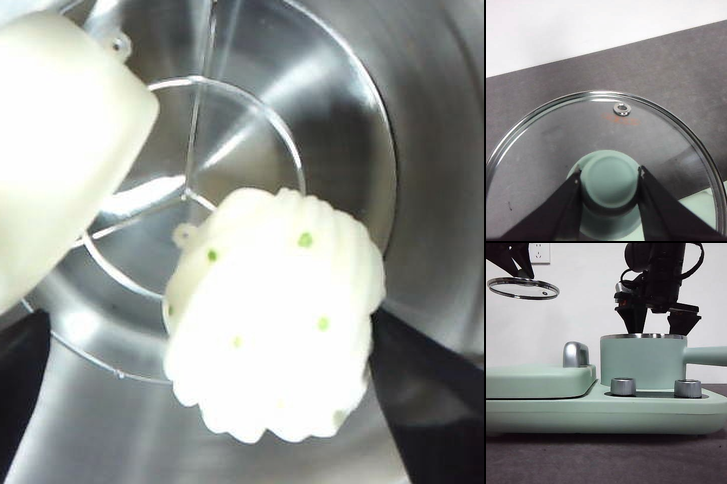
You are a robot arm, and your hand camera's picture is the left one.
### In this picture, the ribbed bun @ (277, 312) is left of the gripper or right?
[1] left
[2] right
2

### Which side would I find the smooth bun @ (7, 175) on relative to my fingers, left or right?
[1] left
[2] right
1

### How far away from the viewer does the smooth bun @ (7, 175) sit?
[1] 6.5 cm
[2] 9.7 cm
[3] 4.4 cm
2

